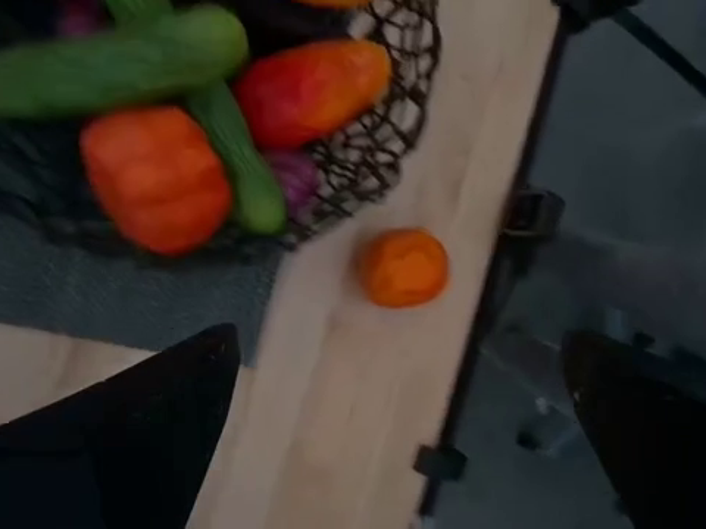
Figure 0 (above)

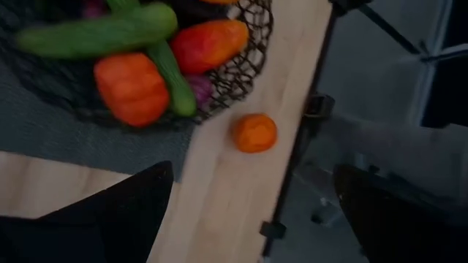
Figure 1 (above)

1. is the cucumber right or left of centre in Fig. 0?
left
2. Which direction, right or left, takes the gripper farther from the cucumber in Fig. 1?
right
